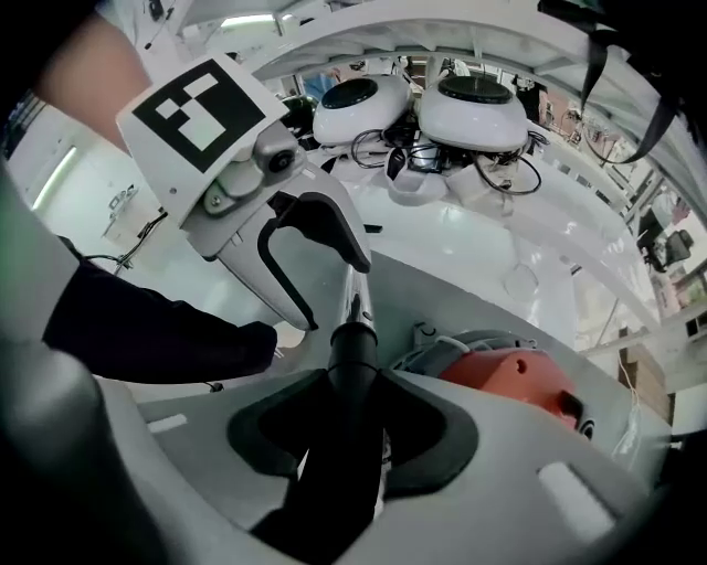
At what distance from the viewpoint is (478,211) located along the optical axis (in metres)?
0.322

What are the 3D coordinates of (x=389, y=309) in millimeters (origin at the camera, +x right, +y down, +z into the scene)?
(126, 80, 572)

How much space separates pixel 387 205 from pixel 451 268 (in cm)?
53.9

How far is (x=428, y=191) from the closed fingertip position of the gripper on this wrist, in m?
0.393

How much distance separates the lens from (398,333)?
20.81 inches

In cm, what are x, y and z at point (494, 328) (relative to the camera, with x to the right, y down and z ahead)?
(49.2, 14.6, 47.1)

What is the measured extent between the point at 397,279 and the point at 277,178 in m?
0.568

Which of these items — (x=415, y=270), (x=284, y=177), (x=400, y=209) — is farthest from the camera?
(x=400, y=209)

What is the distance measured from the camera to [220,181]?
71 mm

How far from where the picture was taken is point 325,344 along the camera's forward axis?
1.835 ft

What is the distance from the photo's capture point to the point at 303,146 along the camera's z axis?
0.555 metres

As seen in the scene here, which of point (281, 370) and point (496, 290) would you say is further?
point (496, 290)

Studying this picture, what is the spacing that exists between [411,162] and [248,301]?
0.795 metres

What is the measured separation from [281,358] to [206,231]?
57.7 cm

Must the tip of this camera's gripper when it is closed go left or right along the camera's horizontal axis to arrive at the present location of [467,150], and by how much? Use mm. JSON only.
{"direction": "right", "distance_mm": 252}

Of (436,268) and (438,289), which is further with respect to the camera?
(436,268)

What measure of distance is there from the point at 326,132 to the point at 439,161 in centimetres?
33.6

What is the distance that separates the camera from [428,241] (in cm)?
79.0

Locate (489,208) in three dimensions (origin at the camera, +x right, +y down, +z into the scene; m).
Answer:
(0.318, -0.184, 0.303)

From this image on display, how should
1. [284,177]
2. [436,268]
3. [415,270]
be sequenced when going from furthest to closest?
[436,268] → [415,270] → [284,177]

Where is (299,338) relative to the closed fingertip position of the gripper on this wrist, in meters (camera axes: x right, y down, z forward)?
(-0.185, 0.133, 0.465)

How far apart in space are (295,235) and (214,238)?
0.795 metres

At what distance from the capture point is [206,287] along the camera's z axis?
0.757m

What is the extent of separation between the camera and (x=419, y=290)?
585 mm

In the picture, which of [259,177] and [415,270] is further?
[415,270]

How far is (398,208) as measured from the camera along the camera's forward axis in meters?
0.928

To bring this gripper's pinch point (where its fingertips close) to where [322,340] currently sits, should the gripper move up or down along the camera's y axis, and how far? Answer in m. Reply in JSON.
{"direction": "down", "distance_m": 0.137}
